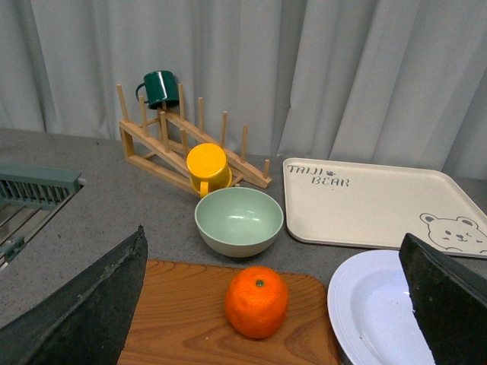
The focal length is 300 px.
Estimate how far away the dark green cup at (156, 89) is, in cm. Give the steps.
Real span ≈ 7.9 cm
Endpoints: (155, 71), (158, 107)
Span in pixels = √((158 - 155)² + (107 - 71)²) = 36 px
Depth = focal length · real span / span in pixels = 300 · 7.9 / 36 = 65.8 cm
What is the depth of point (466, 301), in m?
0.07
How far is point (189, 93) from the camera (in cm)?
69.8
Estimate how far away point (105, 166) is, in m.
0.68
